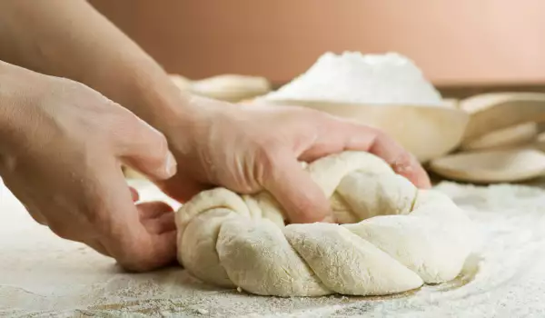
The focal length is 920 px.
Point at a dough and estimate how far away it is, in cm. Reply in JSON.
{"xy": [329, 253], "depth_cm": 62.1}
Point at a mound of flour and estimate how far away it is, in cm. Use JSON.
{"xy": [361, 81], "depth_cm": 96.9}
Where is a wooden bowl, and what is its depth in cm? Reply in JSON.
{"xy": [401, 124], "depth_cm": 95.7}
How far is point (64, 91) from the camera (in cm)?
59.4
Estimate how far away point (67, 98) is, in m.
0.594
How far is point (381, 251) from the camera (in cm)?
63.0
